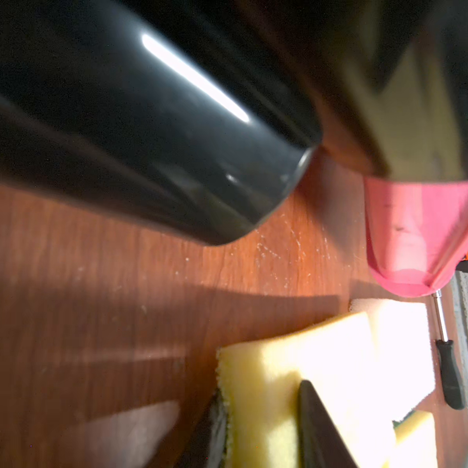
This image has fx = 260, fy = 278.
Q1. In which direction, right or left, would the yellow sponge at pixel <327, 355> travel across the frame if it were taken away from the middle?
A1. Right.

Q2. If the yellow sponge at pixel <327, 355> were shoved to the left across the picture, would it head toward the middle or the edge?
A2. The middle.

